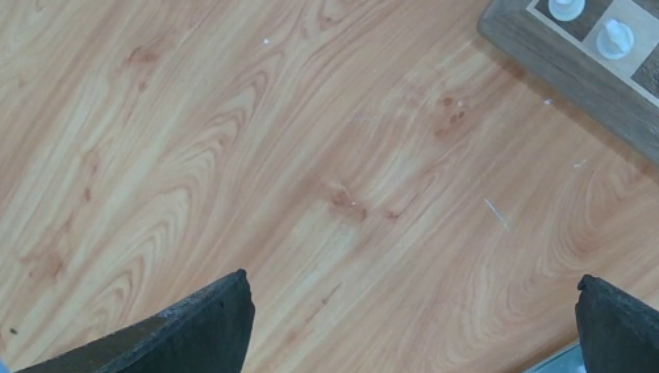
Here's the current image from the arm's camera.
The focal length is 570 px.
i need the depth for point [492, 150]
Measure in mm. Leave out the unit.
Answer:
327
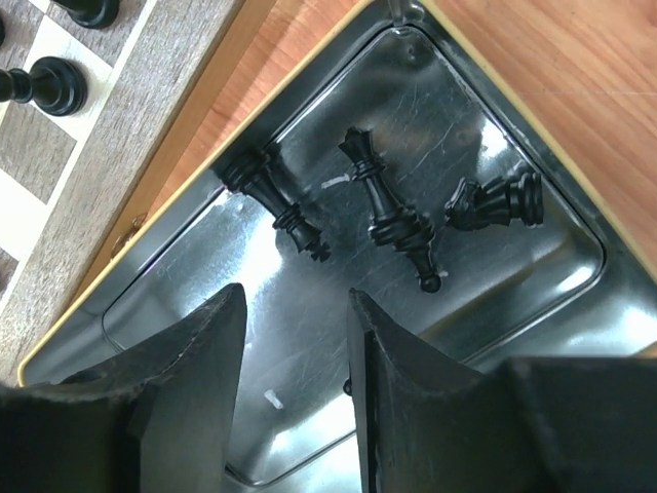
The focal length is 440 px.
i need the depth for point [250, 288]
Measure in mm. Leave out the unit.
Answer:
185
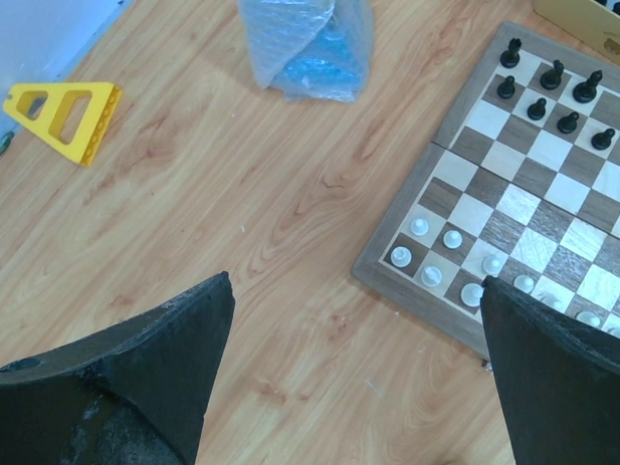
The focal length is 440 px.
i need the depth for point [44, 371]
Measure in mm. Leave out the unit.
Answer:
74
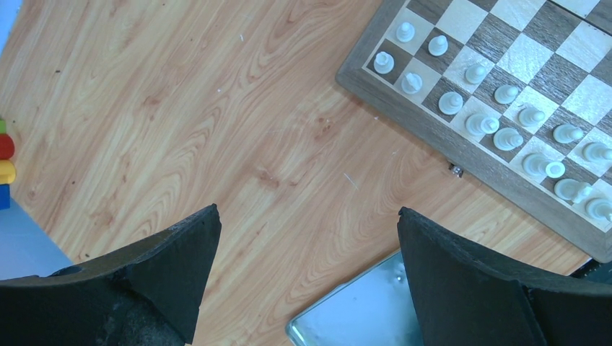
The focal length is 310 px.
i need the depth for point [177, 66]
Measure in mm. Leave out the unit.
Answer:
373
